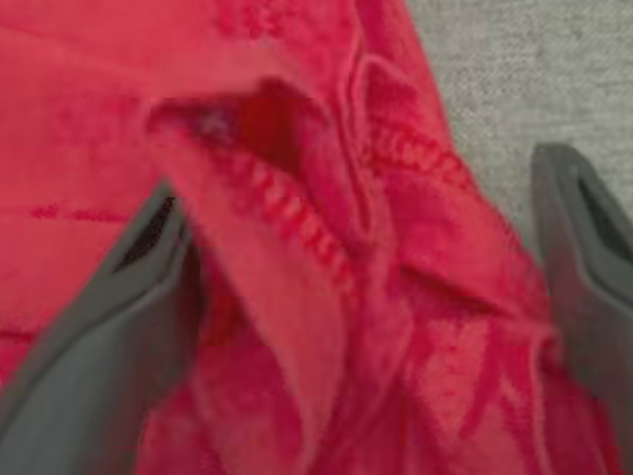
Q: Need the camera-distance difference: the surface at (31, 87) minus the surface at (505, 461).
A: About 2.6 centimeters
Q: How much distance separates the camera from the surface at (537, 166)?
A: About 10.1 centimeters
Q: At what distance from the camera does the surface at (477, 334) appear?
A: About 9.0 centimeters
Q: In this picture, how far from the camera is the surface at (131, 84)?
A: About 10.9 centimeters
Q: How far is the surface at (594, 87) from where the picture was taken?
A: About 10.7 centimeters
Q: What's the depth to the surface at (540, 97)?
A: About 10.8 centimeters
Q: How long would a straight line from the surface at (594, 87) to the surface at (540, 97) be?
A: About 0.8 centimeters
